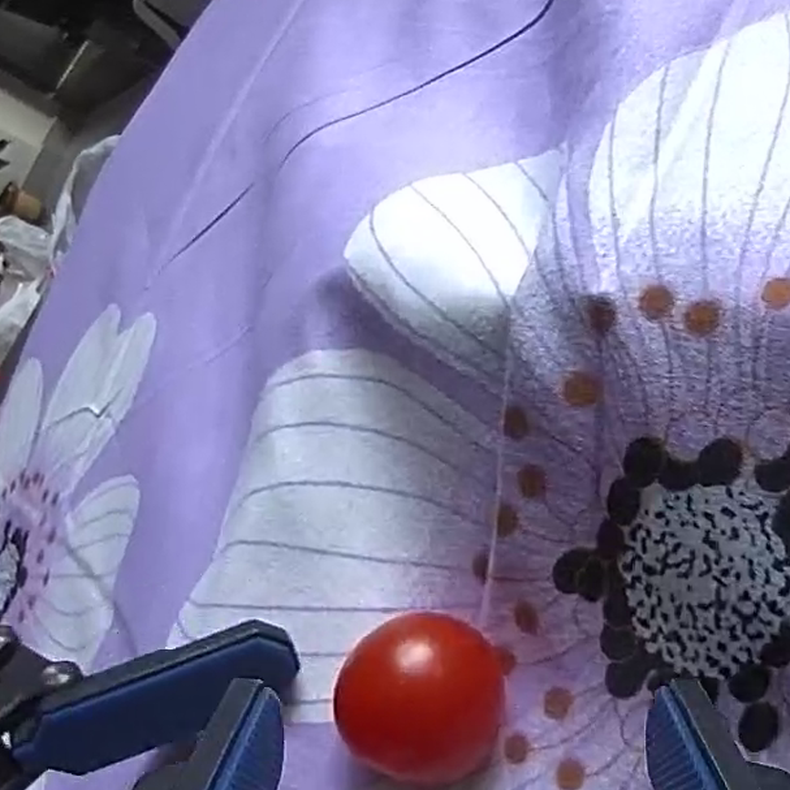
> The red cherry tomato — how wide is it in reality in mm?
30 mm.
